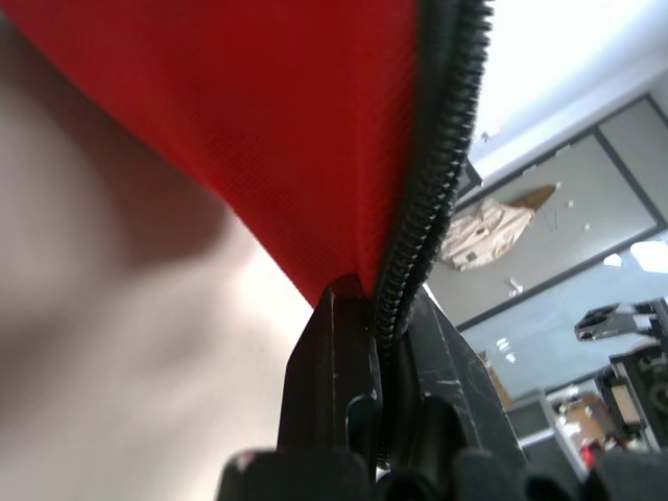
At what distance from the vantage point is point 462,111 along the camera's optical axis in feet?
0.221

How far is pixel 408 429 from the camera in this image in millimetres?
63

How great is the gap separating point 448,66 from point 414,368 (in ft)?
0.157

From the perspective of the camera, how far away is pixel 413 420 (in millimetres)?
62

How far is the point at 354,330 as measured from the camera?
0.212 ft

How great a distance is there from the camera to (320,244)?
0.088 m

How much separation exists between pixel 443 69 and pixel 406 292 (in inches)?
1.43

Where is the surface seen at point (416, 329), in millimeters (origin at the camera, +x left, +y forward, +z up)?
(-14, 68, -13)

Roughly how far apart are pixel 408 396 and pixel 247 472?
26mm

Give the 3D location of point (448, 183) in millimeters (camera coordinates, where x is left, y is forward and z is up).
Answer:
(-19, 68, 12)

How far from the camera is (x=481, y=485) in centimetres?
5.3

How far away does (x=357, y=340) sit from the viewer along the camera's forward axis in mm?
63

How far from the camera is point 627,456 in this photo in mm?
53

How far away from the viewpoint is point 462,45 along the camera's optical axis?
6.4 centimetres

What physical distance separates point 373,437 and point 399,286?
0.91 inches

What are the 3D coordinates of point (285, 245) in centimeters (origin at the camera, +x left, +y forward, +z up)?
(1.1, 9.4, 0.2)

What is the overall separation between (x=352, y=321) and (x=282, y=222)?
35 millimetres
